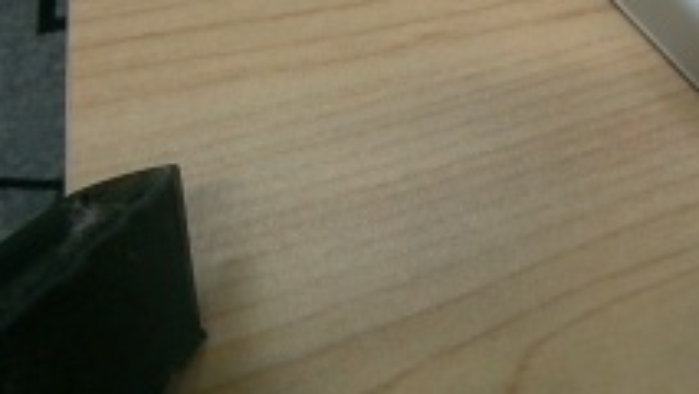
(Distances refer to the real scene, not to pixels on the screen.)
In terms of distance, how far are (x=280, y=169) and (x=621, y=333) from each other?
0.06m

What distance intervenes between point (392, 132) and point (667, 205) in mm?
43

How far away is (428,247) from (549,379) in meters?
0.03

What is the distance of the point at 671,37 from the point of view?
0.10 meters

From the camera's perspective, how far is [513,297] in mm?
98

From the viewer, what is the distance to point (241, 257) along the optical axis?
0.350 feet

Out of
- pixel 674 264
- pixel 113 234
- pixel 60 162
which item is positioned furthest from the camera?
pixel 60 162

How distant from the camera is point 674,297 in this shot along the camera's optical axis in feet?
0.31

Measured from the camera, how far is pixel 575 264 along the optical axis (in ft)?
0.32

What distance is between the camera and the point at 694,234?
0.10 metres

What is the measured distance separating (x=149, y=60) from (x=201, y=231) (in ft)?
0.10

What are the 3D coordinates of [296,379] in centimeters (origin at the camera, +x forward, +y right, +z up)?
(9.9, -0.7, -2.4)

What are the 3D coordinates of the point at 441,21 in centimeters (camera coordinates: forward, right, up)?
(11.7, 1.5, 2.9)

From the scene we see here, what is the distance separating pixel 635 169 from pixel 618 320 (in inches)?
0.92

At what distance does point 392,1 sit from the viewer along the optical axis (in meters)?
0.12

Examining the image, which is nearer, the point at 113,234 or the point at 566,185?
the point at 113,234

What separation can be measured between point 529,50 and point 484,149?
0.77 inches

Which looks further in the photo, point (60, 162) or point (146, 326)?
point (60, 162)

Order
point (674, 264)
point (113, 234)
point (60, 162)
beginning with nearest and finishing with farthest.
1. point (113, 234)
2. point (674, 264)
3. point (60, 162)

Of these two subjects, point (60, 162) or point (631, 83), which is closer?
point (631, 83)

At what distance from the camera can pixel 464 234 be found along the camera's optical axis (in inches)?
4.04

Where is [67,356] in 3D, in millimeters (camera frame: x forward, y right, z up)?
(69, -25, -14)

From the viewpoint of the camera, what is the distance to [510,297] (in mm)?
98
